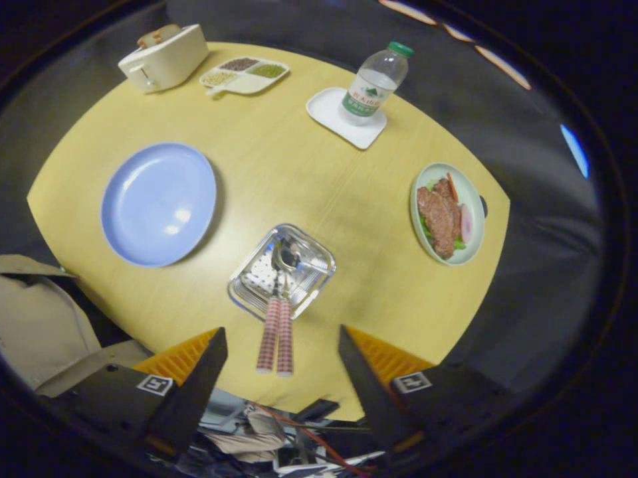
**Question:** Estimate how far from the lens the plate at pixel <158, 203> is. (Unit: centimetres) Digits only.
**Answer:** 26.6

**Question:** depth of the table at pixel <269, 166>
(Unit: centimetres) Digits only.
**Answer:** 31.6

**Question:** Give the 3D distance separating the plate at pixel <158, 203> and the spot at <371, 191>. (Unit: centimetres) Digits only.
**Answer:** 34.3

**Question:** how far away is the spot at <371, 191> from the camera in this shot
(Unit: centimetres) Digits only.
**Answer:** 34.8

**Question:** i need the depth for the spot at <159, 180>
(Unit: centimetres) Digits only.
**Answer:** 26.6

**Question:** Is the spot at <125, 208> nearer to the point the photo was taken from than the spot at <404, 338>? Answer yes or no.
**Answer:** yes

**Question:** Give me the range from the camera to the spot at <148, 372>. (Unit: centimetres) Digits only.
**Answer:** 6.0

